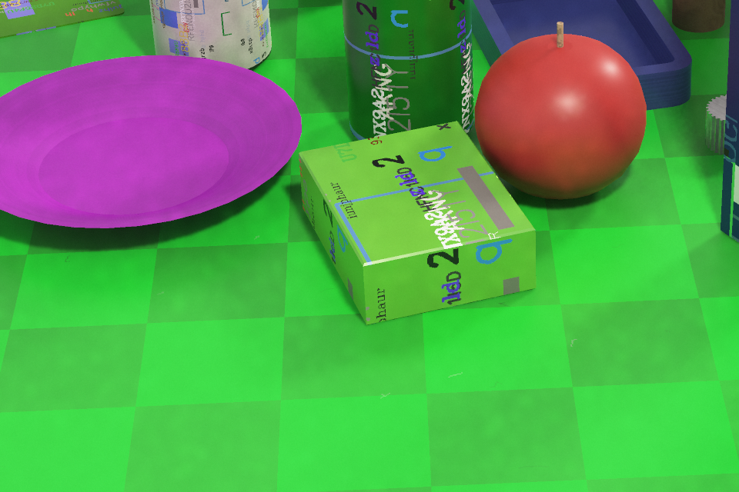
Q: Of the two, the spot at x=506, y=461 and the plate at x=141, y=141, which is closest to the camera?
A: The spot at x=506, y=461.
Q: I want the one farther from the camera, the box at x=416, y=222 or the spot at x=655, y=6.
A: The spot at x=655, y=6.
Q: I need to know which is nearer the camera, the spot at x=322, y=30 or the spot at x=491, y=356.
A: The spot at x=491, y=356.
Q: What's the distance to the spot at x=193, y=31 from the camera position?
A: About 0.947 metres.
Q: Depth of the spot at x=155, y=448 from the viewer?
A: About 0.742 metres.
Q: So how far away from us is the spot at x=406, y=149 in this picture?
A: About 0.850 metres.
